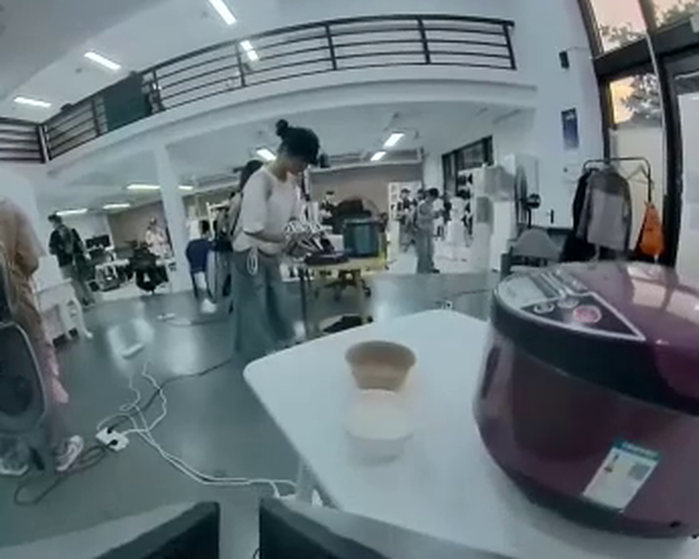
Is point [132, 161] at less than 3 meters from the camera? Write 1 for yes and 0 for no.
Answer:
0
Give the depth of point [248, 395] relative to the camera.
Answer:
approx. 1.68 meters
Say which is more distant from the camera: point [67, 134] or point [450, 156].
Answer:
point [450, 156]
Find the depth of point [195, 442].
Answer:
approx. 1.23 meters
